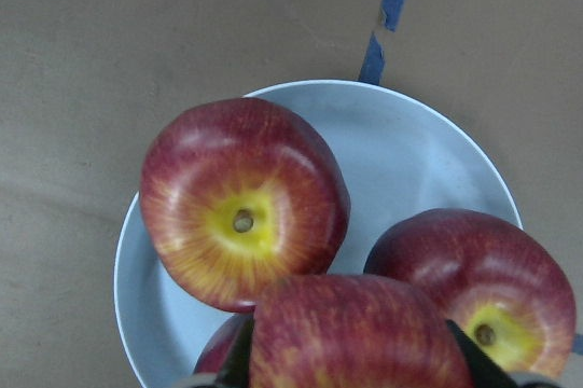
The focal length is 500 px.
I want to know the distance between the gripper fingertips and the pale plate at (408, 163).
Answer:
Roughly 95 millimeters
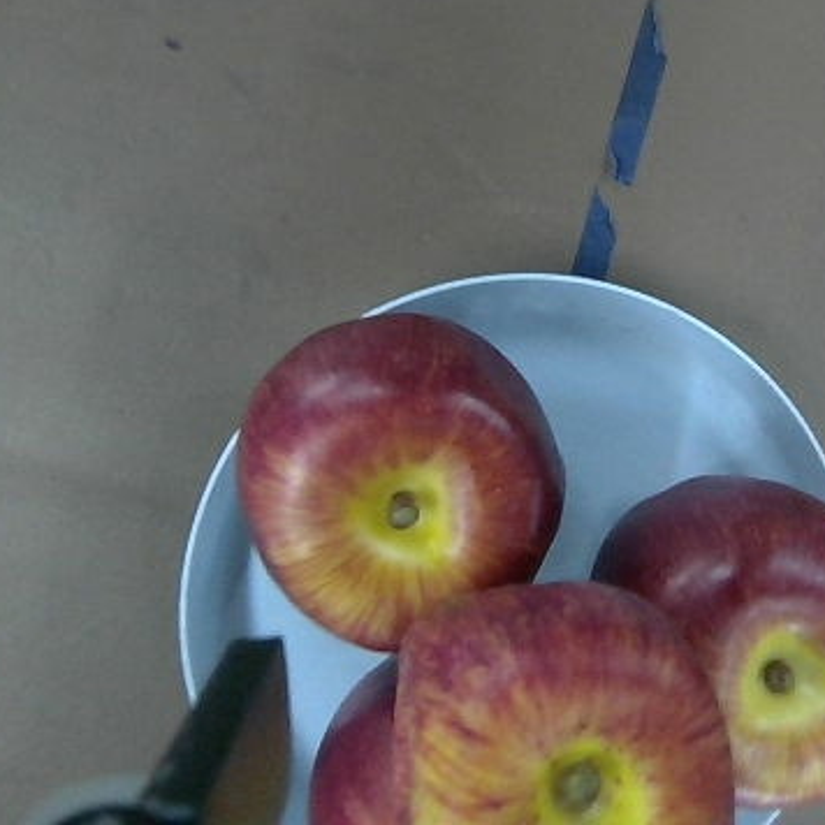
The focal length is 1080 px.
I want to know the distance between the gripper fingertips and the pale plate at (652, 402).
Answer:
Roughly 144 millimeters
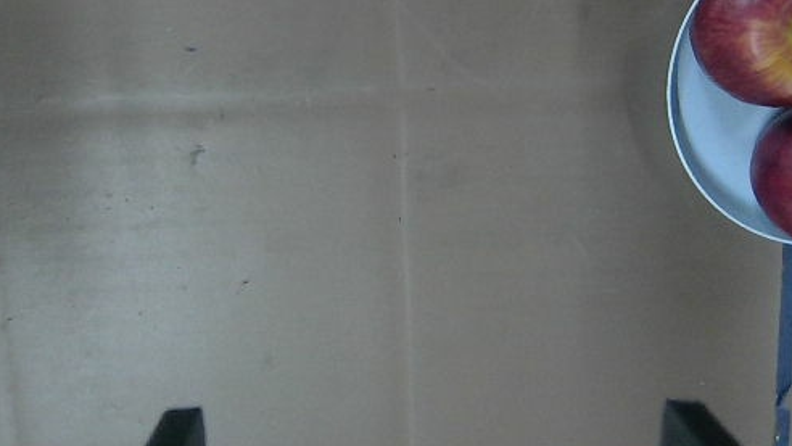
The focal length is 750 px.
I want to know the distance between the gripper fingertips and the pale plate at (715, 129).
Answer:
Roughly 331 millimeters
